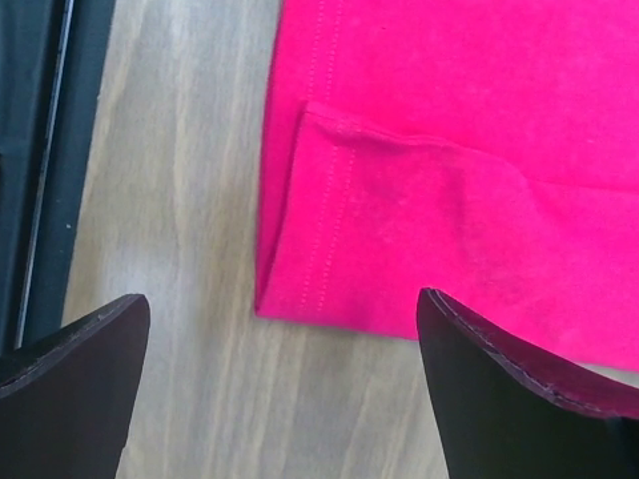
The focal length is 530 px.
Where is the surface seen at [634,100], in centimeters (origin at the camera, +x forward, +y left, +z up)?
(20.9, -12.3, 5.5)

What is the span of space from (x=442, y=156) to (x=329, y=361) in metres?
0.094

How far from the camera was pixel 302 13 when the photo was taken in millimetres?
195

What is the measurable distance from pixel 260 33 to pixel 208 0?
2.3cm

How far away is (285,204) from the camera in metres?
0.203

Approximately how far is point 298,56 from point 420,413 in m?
0.153

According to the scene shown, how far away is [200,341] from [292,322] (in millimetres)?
38

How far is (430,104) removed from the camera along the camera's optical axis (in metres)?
0.204

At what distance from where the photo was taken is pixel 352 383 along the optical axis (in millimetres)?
220

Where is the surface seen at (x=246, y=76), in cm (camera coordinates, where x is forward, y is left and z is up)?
(19.8, 2.8, 6.2)

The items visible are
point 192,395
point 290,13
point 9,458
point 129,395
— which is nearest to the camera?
point 9,458

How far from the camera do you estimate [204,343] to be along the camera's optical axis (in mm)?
213

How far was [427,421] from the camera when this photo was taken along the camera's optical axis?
224mm

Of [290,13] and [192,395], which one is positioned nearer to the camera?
[290,13]

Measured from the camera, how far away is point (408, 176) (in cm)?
20.5

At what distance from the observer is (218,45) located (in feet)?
0.643

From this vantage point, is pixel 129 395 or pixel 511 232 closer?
pixel 129 395

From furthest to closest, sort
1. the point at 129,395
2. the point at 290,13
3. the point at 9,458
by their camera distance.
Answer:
the point at 290,13 → the point at 129,395 → the point at 9,458

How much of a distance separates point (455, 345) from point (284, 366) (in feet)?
0.376

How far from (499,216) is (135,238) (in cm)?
14.4

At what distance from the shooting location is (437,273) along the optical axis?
21.2 centimetres

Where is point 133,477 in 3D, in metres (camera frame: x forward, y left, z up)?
(0.219, 0.079, -0.101)

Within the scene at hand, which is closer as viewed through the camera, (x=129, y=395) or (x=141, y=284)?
(x=129, y=395)
